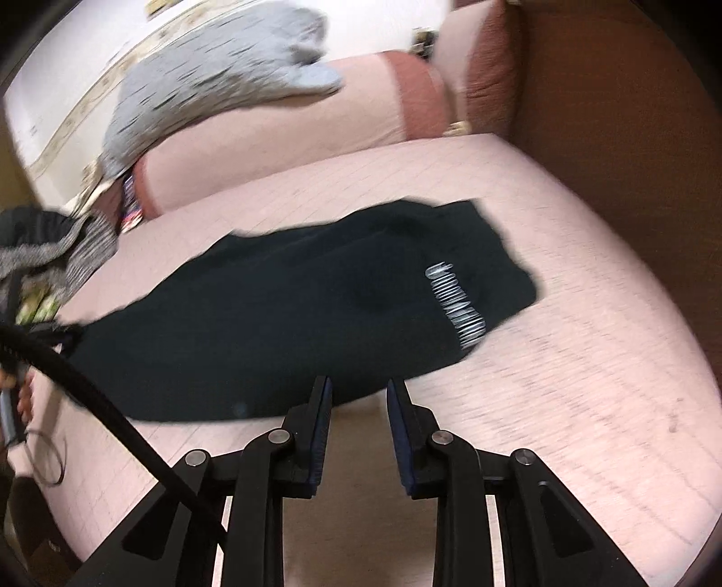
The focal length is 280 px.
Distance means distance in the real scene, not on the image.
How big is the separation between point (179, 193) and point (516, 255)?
699 mm

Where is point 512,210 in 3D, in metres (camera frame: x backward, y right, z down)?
(-0.262, 0.175, -0.113)

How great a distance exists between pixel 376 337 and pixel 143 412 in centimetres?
21.7

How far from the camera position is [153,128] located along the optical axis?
0.420 metres

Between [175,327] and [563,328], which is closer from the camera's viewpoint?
[563,328]

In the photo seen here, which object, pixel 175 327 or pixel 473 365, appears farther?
pixel 175 327

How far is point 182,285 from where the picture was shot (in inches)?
10.92

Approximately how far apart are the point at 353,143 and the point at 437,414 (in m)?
0.526

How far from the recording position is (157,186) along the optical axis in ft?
1.691

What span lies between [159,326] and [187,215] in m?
0.338

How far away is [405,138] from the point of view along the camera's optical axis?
480 mm

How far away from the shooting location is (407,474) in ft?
0.235

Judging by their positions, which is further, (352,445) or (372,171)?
(372,171)

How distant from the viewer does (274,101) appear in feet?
1.402

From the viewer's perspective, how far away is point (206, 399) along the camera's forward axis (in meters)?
0.179

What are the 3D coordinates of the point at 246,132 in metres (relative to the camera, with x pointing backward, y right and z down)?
(-0.459, -0.230, -0.374)

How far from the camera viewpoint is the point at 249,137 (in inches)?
18.37
